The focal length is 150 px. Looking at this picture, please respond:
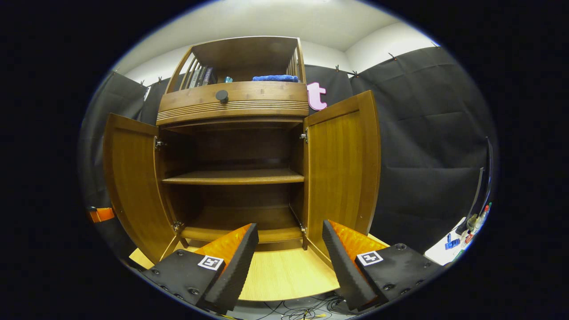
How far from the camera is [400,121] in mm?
270

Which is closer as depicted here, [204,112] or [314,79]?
[204,112]

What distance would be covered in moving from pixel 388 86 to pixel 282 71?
12.18 inches

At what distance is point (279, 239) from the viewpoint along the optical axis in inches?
7.06

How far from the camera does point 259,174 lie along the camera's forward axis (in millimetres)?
208

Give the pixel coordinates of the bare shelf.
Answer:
(233, 177)

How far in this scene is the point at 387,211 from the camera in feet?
0.99

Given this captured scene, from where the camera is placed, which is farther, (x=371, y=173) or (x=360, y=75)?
(x=360, y=75)

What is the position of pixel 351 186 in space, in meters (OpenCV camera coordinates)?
(0.048, 0.018, 0.093)

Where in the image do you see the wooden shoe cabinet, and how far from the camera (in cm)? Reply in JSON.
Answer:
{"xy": [230, 100], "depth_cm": 13.7}

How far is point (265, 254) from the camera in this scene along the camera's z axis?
17.4 centimetres

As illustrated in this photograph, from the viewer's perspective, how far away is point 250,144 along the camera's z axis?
10.99 inches

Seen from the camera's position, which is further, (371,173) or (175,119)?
(175,119)

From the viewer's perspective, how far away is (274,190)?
29.5cm

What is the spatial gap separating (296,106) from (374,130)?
11.0cm

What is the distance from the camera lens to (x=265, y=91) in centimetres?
14.6

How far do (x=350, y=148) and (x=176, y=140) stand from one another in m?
0.24

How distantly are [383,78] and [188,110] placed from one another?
0.49m

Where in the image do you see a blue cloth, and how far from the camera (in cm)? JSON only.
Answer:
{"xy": [275, 78], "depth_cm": 15.6}

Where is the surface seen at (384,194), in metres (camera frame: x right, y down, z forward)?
(0.282, 0.101, 0.325)
